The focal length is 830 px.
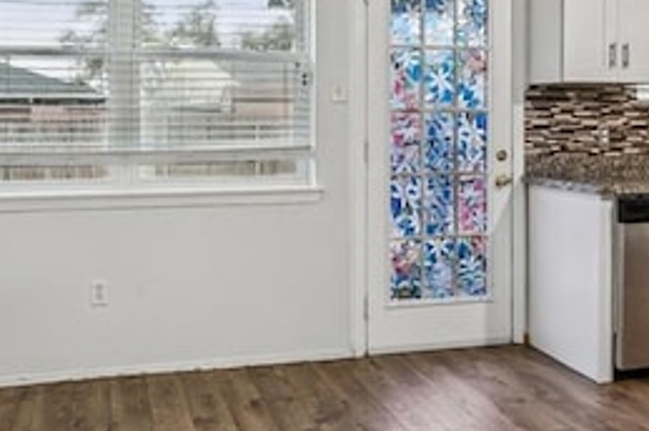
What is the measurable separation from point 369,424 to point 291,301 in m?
0.97

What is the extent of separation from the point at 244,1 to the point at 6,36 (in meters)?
1.16

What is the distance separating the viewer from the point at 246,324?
4.25 metres

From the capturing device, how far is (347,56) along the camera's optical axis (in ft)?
13.9

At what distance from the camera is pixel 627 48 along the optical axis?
171 inches

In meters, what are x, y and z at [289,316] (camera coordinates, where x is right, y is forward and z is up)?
(-0.18, 4.31, -0.50)

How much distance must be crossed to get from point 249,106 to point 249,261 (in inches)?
30.9

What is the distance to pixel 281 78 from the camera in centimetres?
420

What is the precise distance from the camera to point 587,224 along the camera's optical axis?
4.08 m

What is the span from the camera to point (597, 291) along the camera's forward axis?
4.04 meters

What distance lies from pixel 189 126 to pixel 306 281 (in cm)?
100

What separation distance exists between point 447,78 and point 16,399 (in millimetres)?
2647

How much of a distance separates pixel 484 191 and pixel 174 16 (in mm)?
1927

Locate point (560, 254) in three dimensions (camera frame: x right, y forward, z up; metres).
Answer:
(1.22, 4.34, -0.19)

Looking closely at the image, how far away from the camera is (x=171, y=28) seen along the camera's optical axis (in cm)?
400

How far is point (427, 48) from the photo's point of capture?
4387 mm

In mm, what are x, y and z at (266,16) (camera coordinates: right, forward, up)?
(-296, 4136, 1026)

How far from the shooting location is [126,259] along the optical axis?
4037 millimetres
